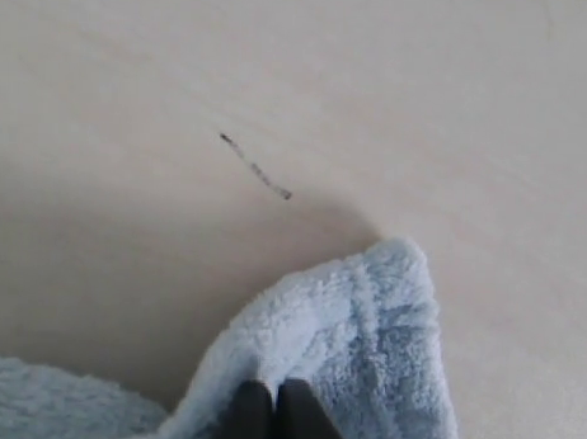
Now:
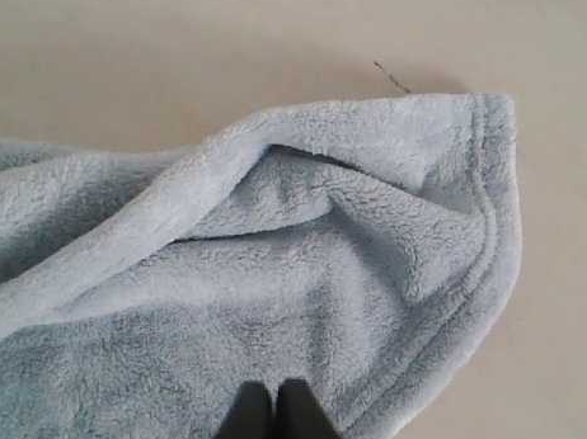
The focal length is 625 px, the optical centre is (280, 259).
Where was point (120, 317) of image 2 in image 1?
out of view
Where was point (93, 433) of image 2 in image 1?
out of view
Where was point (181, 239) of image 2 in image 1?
out of view
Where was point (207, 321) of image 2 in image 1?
out of view
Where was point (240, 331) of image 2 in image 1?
out of view
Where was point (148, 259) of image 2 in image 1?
out of view
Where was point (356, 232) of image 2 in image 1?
out of view
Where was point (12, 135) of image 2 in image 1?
out of view
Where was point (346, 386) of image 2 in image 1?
out of view
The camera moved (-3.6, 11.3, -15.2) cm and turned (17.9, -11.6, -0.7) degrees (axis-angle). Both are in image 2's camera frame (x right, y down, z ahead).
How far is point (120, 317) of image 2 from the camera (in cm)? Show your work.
In image 1: out of view, so can't triangulate
Depth by eye ≈ 26.2 cm
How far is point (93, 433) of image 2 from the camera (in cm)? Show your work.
In image 1: out of view, so can't triangulate
Depth by eye ≈ 25.2 cm
